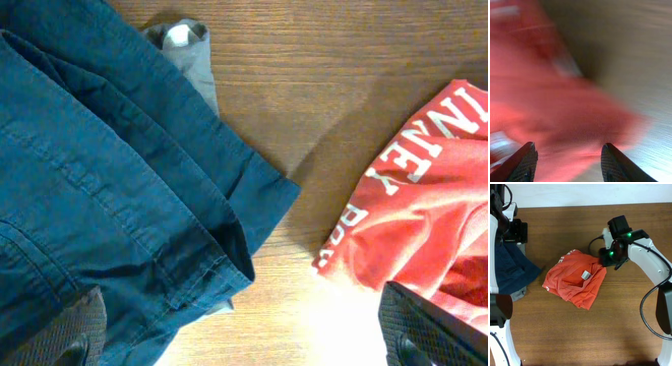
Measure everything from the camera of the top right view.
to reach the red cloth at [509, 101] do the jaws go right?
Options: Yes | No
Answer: No
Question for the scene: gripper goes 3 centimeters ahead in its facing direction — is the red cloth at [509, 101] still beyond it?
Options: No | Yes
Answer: Yes
